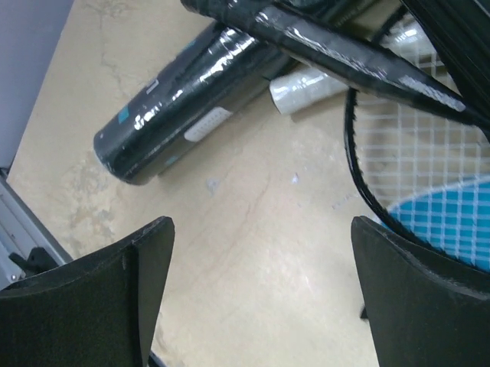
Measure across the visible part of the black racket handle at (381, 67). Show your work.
Real size ≈ 2.3 cm
Opposite edges: (370, 93), (389, 50)
Size in pixels = sqrt((389 - 370)^2 + (93 - 50)^2) = 47 px
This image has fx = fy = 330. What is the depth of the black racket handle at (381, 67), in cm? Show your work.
Distance = focal length * real size / size in pixels = 330 * 2.3 / 47 = 16.1 cm
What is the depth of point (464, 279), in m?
0.077
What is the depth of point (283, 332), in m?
0.273
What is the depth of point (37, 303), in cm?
6.0
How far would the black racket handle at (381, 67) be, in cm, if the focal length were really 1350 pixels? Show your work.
Distance = focal length * real size / size in pixels = 1350 * 2.3 / 47 = 66.1 cm
